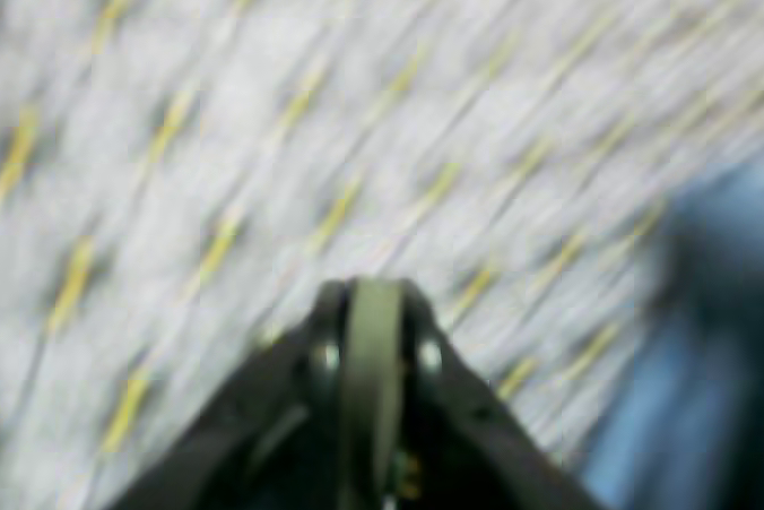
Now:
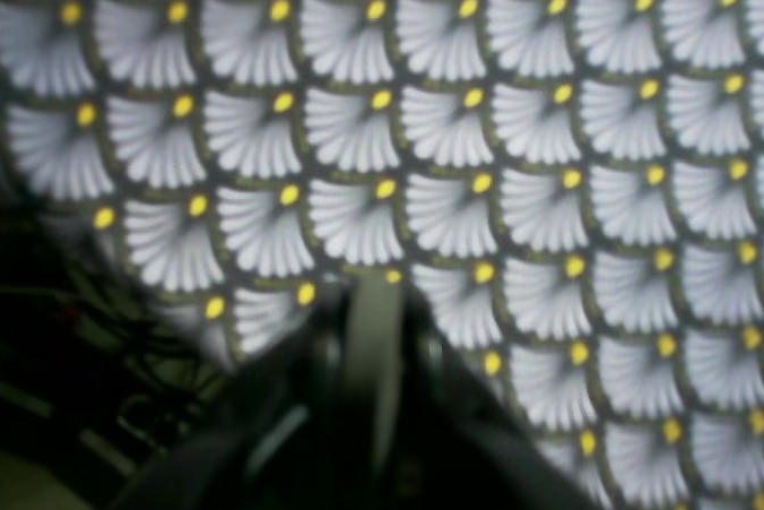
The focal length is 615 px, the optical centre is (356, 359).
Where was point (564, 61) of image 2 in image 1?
out of view
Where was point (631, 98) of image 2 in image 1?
out of view
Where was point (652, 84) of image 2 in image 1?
out of view
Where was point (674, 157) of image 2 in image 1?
out of view
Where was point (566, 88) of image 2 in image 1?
out of view
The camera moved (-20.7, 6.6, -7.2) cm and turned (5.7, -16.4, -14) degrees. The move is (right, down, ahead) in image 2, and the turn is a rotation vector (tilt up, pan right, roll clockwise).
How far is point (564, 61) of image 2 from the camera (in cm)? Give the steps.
In image 1: out of view, so can't triangulate
Estimated depth ≈ 18.8 cm
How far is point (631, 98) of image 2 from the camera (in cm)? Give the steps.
In image 1: out of view, so can't triangulate
Estimated depth ≈ 19.1 cm
